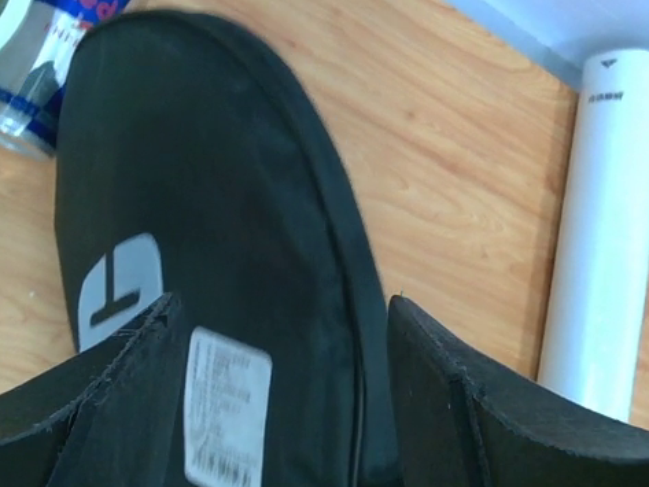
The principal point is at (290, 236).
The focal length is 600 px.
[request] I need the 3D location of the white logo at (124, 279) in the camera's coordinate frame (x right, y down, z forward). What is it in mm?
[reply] (-64, 16, 228)
